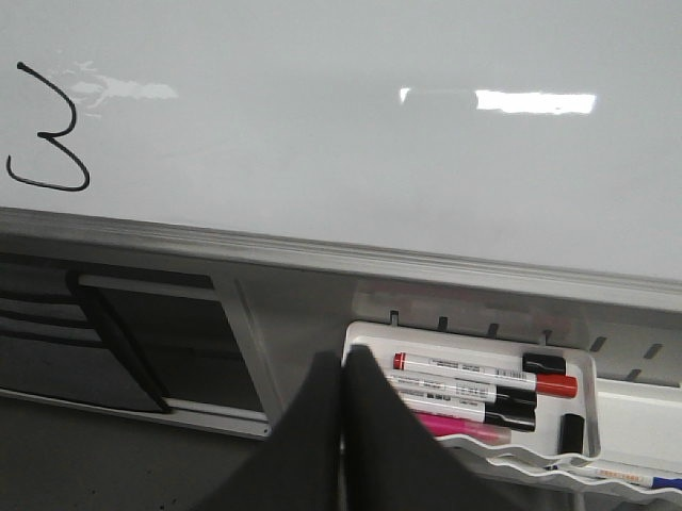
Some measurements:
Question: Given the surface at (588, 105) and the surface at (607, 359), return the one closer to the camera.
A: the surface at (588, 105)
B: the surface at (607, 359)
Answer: A

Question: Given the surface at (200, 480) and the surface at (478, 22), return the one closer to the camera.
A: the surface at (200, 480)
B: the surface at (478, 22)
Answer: B

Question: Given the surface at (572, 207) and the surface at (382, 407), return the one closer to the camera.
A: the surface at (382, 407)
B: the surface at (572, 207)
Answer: A

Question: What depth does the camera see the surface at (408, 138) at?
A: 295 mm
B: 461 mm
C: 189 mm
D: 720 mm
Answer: A

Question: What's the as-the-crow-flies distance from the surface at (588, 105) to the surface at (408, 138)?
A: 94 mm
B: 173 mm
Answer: A

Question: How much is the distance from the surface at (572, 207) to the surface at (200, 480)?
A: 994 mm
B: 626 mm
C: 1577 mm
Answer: A

